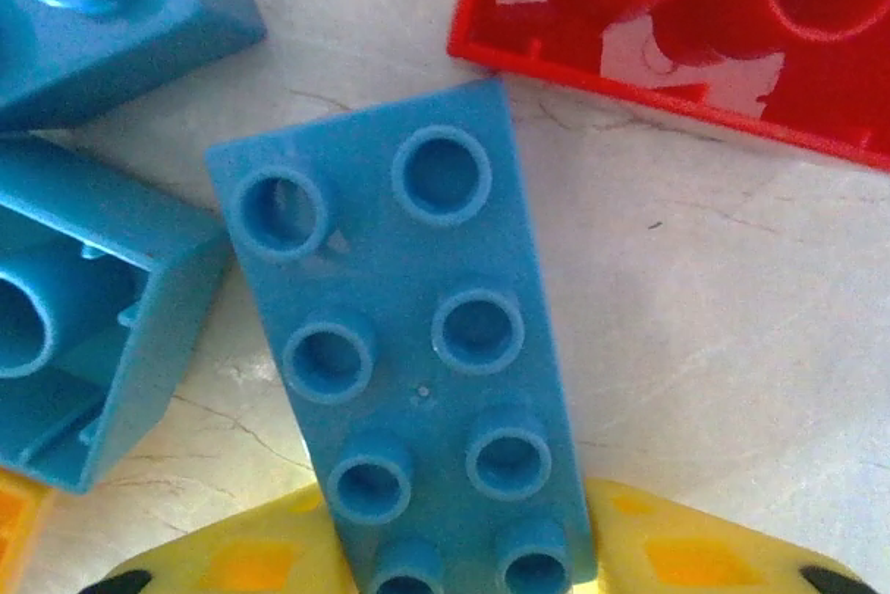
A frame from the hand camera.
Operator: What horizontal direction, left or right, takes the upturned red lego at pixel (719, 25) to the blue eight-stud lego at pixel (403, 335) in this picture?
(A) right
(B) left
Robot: B
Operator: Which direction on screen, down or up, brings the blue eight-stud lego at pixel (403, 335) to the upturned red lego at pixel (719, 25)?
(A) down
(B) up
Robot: B
